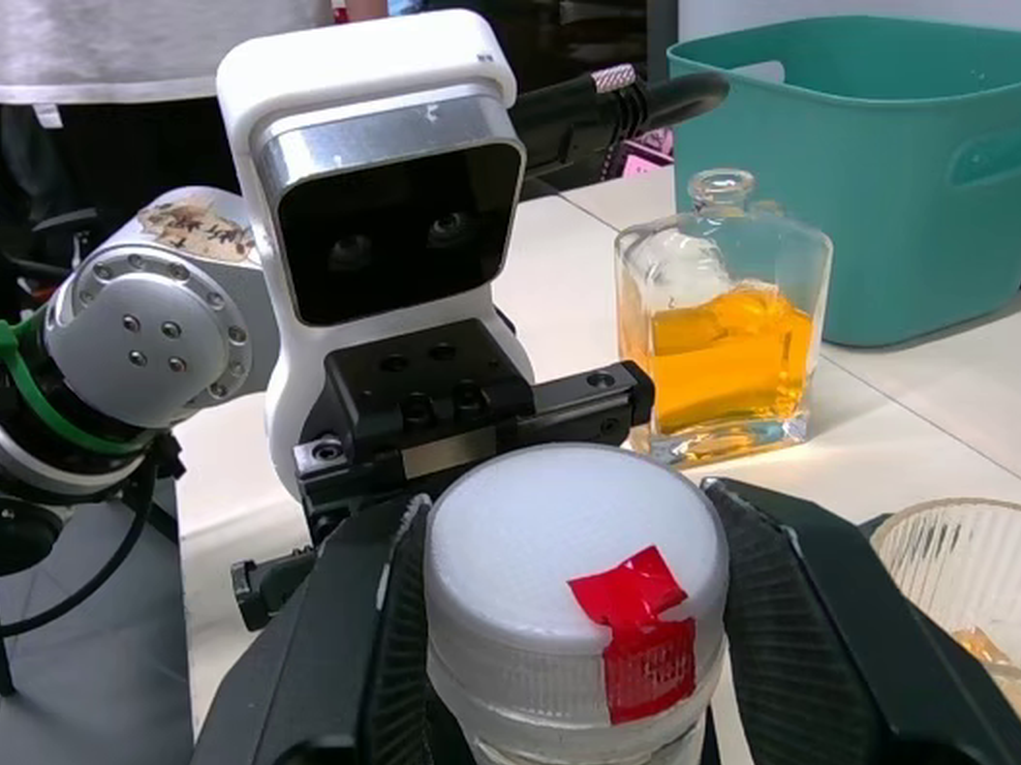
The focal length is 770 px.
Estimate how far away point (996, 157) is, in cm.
39.8
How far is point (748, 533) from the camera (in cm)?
8.4
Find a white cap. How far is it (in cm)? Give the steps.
Location: (545, 518)
Edges: (427, 595), (721, 610)
Apparent size = √((721 − 427)² + (610 − 595)²) = 294 px
Actual size ≈ 3.3 cm
Depth = focal length × actual size / apparent size = 770 × 3.3 / 294 = 8.6 cm
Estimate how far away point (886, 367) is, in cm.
45.2
